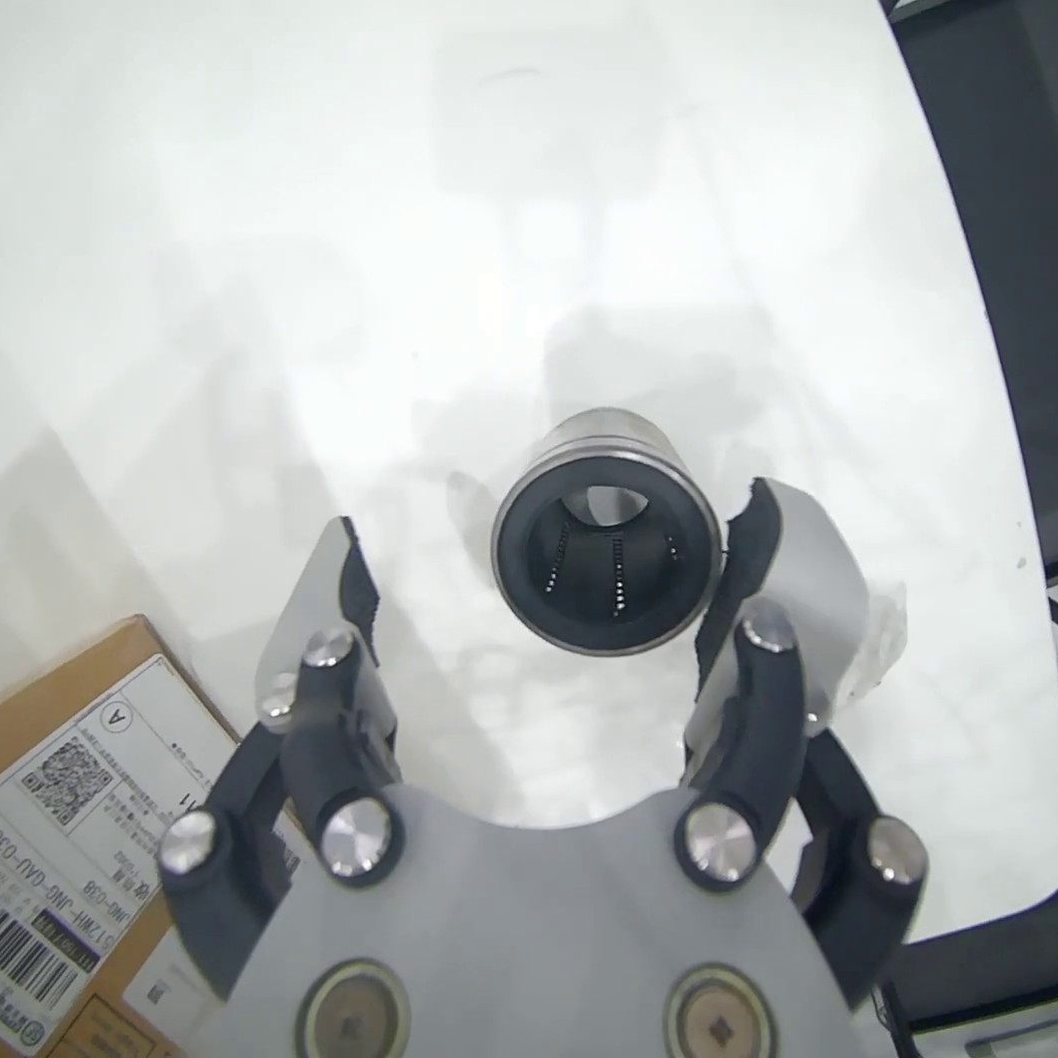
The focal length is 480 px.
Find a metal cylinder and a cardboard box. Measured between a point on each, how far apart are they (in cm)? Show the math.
Metal cylinder: at (611, 468), depth ≈ 9.4 cm
Cardboard box: at (59, 787), depth ≈ 16.6 cm
Offset in the image plane ≈ 22.9 cm
Depth offset = 16.6 - 9.4 = 7.2 cm
Distance = sqrt(offset in the image plane^2 + depth offset^2) = sqrt(22.9^2 + 7.2^2) = 24.0 cm
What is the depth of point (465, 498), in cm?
18.1
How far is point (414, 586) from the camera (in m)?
0.197
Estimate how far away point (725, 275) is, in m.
0.144
